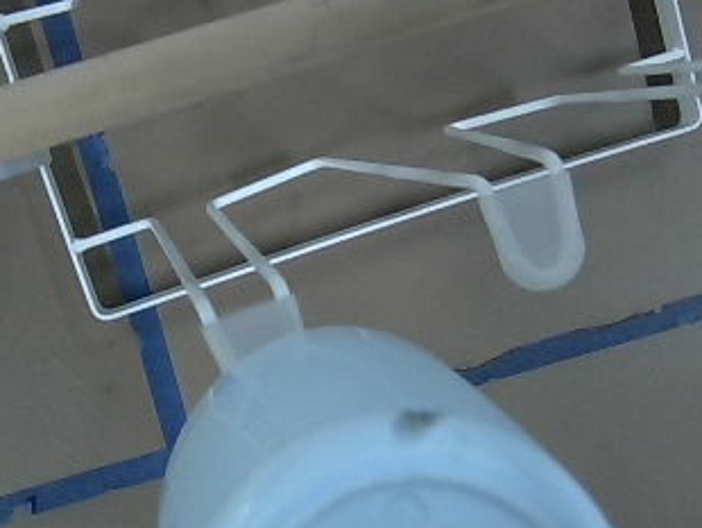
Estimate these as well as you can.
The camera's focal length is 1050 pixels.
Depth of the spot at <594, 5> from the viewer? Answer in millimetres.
Its depth is about 387 mm.

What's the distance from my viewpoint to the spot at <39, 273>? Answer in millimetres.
Approximately 367 mm.

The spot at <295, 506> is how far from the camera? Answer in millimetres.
It's about 128 mm away.

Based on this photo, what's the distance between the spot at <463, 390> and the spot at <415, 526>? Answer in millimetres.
Roughly 32 mm in a straight line.

